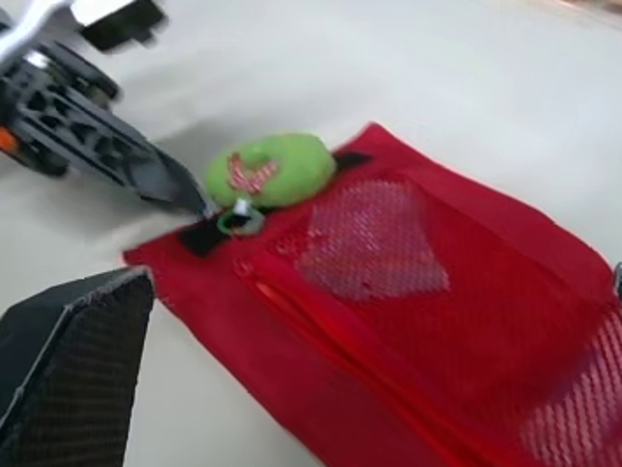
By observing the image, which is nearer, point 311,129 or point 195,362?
point 195,362

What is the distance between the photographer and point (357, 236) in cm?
35.1

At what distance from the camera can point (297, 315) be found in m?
0.32

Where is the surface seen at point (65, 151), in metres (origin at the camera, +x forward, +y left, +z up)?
(0.343, 0.123, 0.041)

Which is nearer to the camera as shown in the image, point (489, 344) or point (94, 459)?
point (94, 459)

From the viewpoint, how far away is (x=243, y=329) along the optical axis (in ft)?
1.03

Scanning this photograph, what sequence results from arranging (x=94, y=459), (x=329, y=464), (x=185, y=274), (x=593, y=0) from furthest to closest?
(x=593, y=0)
(x=185, y=274)
(x=329, y=464)
(x=94, y=459)

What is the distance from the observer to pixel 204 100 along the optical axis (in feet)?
1.52

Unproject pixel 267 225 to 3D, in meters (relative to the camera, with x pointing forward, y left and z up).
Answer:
(0.362, 0.023, 0.004)

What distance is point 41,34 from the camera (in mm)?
346

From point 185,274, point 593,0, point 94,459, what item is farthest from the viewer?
point 593,0

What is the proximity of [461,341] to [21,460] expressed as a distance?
26.1 centimetres

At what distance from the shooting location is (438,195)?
377 millimetres

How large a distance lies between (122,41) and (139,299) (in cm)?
30.1

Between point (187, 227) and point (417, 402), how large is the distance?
0.16 meters

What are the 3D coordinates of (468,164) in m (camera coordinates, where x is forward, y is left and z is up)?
(0.411, -0.094, 0.041)

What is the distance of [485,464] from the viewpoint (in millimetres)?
260

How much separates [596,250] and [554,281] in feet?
0.14

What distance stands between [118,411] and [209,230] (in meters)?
0.28

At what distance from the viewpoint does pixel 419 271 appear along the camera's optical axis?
1.095 feet

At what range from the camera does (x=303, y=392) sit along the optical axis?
287 mm

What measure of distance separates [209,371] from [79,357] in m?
0.23

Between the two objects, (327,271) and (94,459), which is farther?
(327,271)
